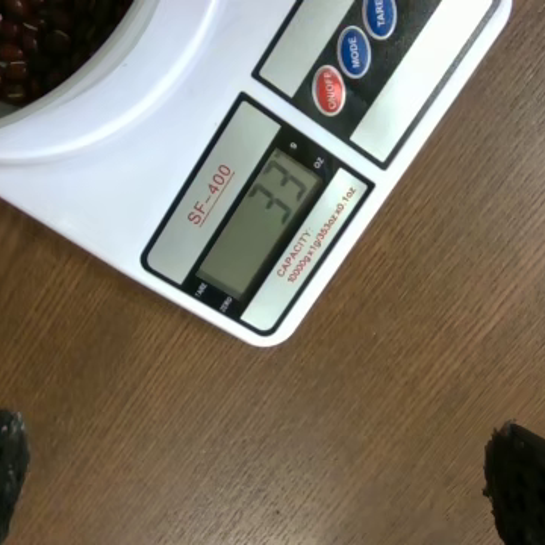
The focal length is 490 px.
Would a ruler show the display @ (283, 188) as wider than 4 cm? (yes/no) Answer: no
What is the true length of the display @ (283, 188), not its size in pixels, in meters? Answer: 0.051 m
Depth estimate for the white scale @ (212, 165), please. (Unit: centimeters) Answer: 16.5 cm
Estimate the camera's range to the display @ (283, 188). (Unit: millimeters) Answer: 170 mm
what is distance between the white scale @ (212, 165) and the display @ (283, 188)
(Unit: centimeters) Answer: 2.5 cm
